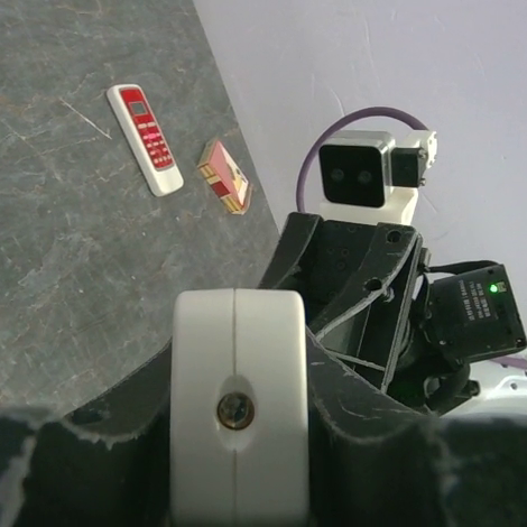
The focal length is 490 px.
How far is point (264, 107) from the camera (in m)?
0.84
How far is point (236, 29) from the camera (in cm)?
83.5
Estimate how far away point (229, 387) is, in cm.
7.1
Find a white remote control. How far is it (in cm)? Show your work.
Location: (128, 100)
Edge pixels: (121, 85), (170, 192)
Apparent span = sqrt((170 - 121)^2 + (192 - 85)^2) = 118 px
Physical span ≈ 13.2 cm
Depth = focal length * physical span / apparent span = 490 * 13.2 / 118 = 54.8 cm
